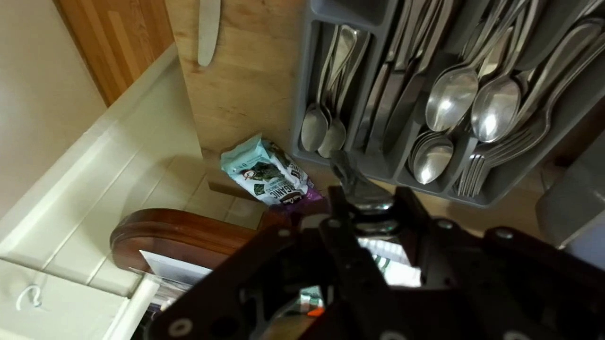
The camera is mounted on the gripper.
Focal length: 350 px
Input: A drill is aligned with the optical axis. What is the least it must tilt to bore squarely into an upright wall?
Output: approximately 40 degrees
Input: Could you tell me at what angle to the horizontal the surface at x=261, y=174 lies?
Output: approximately 10 degrees
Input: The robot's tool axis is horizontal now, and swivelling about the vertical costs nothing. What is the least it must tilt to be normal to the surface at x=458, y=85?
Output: approximately 66 degrees
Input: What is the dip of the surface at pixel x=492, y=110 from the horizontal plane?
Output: approximately 22 degrees
